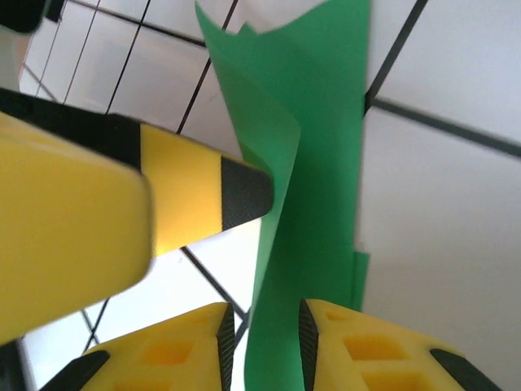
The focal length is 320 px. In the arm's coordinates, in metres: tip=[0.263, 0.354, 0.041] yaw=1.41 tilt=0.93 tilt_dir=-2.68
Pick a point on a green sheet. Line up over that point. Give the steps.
Green sheet: pixel (291, 81)
Going straight down, the gripper lands at: (319, 309)
Error right in the image ≈ -0.005 m
Error up in the image ≈ 0.093 m
Image right, in the arm's axes = (cos(yaw), sin(yaw)) = (cos(1.41), sin(1.41)) = (0.160, 0.987)
Image up, in the arm's axes = (-sin(yaw), cos(yaw)) = (-0.987, 0.160)
Move = error right × image right + error up × image up = -0.005 × (0.160, 0.987) + 0.093 × (-0.987, 0.160) = (-0.093, 0.010) m
Target = tip + move = (0.263, 0.354) + (-0.093, 0.010) = (0.170, 0.364) m
Length of the move = √((-0.093)² + 0.010²) = 0.094 m
Lined up before moving (within 0.02 m)? 0.094 ≥ 0.02, so no
